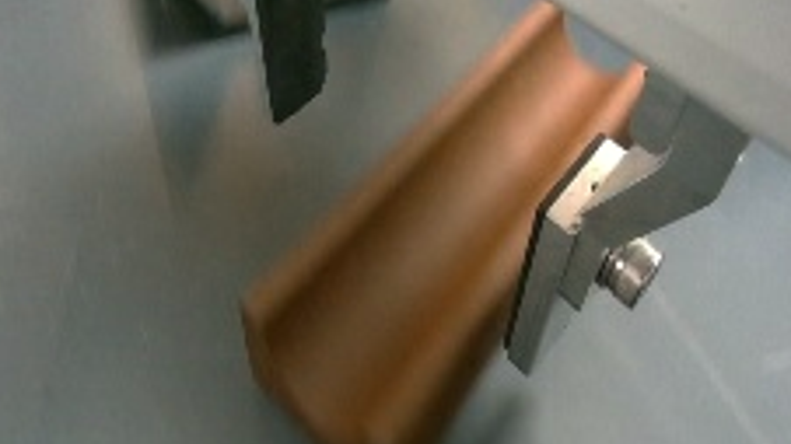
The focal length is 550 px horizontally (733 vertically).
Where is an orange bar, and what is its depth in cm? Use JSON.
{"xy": [376, 326], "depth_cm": 14.1}
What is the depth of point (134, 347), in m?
0.156
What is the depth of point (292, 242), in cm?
17.7
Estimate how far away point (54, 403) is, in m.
0.147
